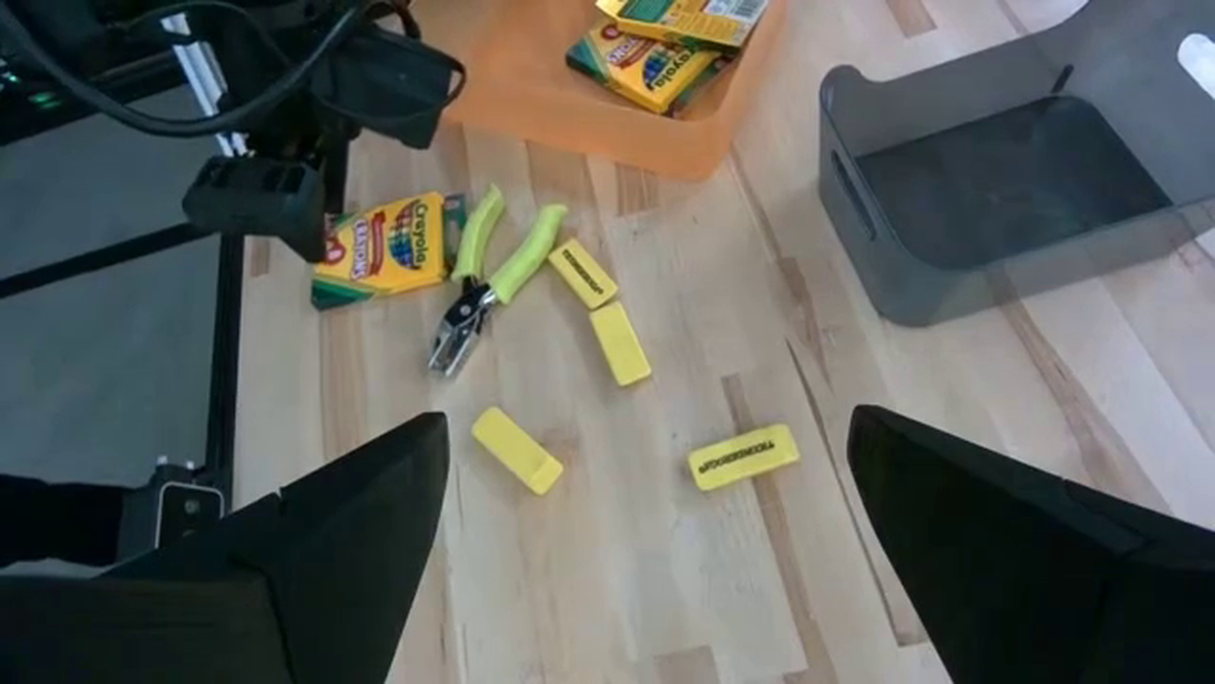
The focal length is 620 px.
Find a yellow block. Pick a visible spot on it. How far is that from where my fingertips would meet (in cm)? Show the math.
Where the fingertips would meet: at (665, 445), depth ≈ 10.9 cm
Yellow block: at (538, 468), depth ≈ 35.2 cm
Ahead = object depth - fingertip depth = 35.2 - 10.9 = 24.3 cm
Right of the fingertips ≈ -4.9 cm
Down from the fingertips ≈ 5.4 cm
Distance = √(ahead² + right² + down²) = √(24.3² + (-4.9)² + 5.4²) = 25.4 cm
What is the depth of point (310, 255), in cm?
37.4
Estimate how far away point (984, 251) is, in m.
0.360
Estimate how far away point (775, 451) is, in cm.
33.1
